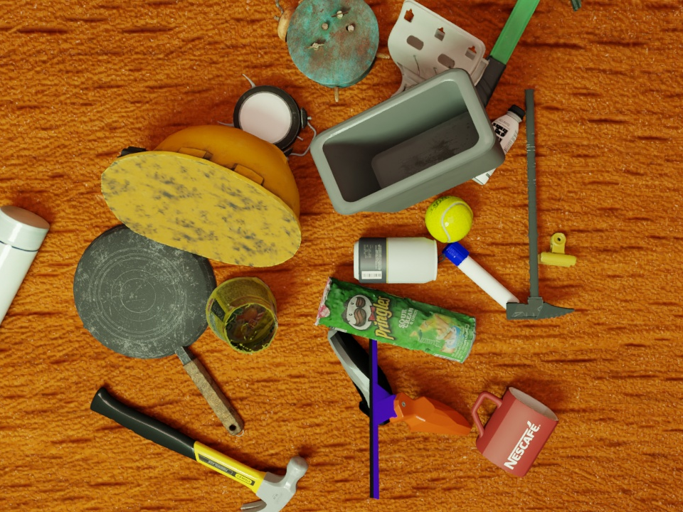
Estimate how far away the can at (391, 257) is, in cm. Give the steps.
Opposite edges: (353, 261), (438, 261)
True size ≈ 11.9 cm
Apparent size = 438 − 353 = 85 px
Focal length ≈ 650 px
Distance = focal length × true size / apparent size = 650 × 11.9 / 85 = 91.0 cm
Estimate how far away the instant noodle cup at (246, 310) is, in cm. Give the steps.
Opposite edges: (243, 276), (243, 352)
True size ≈ 10.3 cm
Apparent size = 352 − 276 = 76 px
Distance = focal length × true size / apparent size = 650 × 10.3 / 76 = 88.1 cm
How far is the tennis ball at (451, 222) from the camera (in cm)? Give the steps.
Opposite edges: (424, 219), (473, 219)
True size ≈ 6.7 cm
Apparent size = 473 − 424 = 49 px
Distance = focal length × true size / apparent size = 650 × 6.7 / 49 = 88.9 cm
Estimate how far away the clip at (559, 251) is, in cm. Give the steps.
Opposite edges: (538, 258), (576, 258)
True size ≈ 5.5 cm
Apparent size = 576 − 538 = 38 px
Distance = focal length × true size / apparent size = 650 × 5.5 / 38 = 94.1 cm
